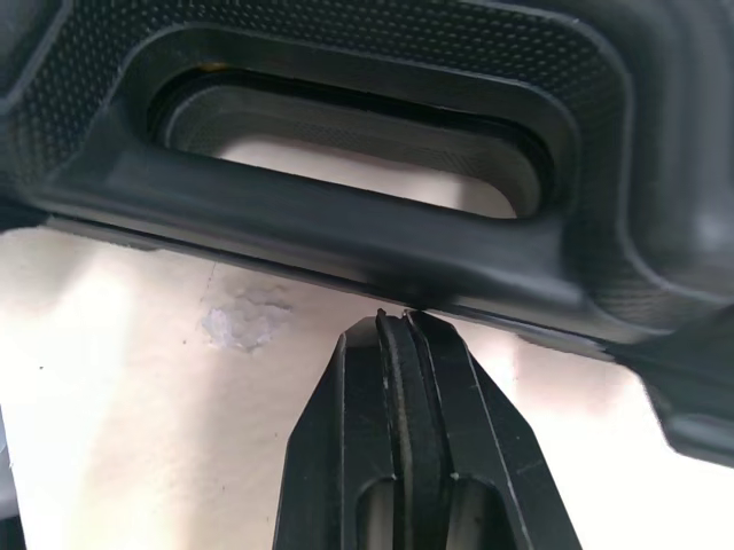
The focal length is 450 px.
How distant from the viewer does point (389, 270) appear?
72mm

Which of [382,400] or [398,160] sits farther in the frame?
[398,160]

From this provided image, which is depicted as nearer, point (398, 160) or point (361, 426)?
point (361, 426)

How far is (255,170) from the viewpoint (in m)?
0.073

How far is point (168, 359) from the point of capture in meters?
0.118

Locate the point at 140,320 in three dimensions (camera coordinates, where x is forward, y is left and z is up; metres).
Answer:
(0.121, 0.060, -0.012)

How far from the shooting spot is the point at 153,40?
0.075 m

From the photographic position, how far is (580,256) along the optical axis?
0.215ft

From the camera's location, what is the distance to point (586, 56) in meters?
0.061

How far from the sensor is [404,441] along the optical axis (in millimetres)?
60

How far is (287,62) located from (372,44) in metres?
0.017

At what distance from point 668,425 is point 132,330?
4.77 inches

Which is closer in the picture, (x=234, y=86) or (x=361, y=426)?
(x=361, y=426)

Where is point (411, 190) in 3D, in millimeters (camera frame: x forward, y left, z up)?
(114, -12, 21)

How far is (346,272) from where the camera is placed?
7.5cm

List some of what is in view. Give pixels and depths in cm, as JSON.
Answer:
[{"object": "pale scuff", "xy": [247, 324], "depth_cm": 11.9}]

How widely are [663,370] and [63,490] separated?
135 millimetres

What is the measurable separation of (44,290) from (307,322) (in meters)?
0.074
